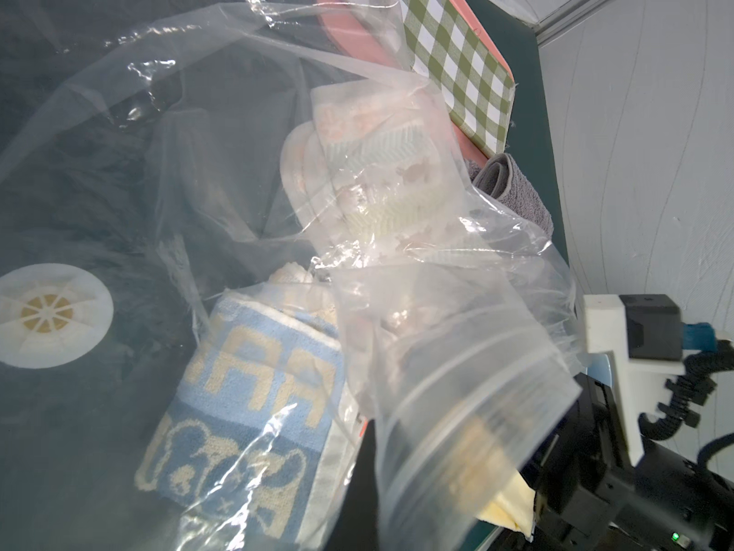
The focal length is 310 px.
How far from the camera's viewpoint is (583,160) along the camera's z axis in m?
0.573

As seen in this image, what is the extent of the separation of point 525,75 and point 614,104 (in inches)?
6.70

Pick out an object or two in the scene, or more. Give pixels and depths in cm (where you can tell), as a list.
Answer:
- valve (43, 315): 18.1 cm
- zip strip (469, 405)
- pastel cloth (375, 157)

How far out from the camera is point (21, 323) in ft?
0.577

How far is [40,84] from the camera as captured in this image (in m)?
0.187

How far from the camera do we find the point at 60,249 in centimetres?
18.7

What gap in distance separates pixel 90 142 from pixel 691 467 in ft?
1.440

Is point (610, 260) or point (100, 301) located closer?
point (100, 301)

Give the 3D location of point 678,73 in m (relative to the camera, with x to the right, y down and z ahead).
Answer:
(0.497, -0.301, 0.457)

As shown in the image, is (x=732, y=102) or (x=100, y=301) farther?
(x=732, y=102)

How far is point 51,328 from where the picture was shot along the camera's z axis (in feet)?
0.599

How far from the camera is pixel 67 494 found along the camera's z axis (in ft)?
0.610

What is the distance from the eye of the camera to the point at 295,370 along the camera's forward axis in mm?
229

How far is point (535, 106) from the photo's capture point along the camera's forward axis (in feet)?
1.789

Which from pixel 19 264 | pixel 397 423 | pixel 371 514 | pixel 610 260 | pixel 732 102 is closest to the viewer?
pixel 371 514

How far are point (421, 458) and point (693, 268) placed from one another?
64.6 cm

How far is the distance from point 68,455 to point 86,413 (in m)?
0.022

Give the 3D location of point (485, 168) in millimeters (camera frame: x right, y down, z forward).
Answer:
(147, -123, 370)
